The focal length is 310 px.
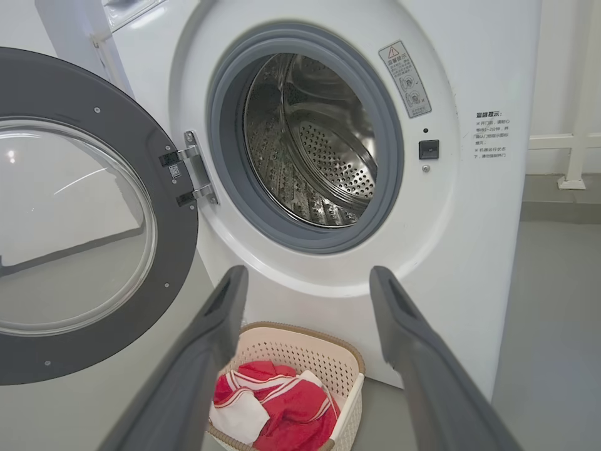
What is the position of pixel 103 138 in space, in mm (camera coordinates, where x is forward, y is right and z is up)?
(418, -274, 122)

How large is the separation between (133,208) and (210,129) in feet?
0.563

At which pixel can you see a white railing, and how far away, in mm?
[581,141], 834 mm

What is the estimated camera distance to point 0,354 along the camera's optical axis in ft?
1.240

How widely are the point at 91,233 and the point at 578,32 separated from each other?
3.888 feet

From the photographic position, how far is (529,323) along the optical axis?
63.2 cm

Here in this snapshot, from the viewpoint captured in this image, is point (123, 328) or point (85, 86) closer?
point (85, 86)

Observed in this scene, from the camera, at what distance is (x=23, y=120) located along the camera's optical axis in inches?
14.17

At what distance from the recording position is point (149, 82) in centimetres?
48.3

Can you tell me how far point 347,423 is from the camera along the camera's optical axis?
40.7cm

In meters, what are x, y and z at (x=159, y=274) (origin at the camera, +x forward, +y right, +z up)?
(0.507, -0.236, -0.082)

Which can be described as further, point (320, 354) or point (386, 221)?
point (320, 354)

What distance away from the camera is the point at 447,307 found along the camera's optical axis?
40.5 cm

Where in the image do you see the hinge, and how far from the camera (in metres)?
(195,169), 0.529 metres

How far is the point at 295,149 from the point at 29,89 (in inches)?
20.45

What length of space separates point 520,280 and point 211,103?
0.787m

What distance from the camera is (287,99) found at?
28.05 inches

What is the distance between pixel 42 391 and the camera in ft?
2.412

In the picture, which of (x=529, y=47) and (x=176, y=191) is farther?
(x=176, y=191)
